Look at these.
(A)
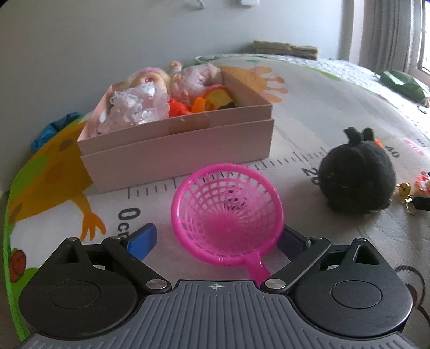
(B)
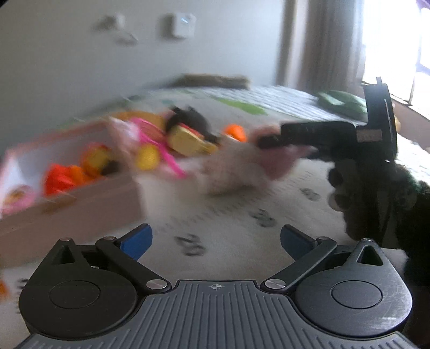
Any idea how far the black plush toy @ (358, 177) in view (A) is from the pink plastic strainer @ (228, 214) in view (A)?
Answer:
0.107 m
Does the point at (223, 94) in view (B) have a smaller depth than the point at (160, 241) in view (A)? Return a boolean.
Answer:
false
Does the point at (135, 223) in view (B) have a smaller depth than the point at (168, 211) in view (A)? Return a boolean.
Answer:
false
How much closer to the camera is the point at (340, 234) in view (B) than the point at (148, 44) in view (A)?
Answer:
0.608 m
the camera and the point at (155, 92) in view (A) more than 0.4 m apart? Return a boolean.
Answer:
false
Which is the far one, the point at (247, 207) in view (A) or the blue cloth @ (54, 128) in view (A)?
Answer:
the blue cloth @ (54, 128) in view (A)
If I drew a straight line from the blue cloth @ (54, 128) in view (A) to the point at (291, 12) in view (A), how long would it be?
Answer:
1.631 m
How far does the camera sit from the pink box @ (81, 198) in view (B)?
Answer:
0.148 m
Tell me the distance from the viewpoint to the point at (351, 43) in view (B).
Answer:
1.479 m
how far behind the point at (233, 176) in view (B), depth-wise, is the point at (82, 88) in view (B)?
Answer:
0.518 m
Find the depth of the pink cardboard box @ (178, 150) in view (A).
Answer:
0.185 m
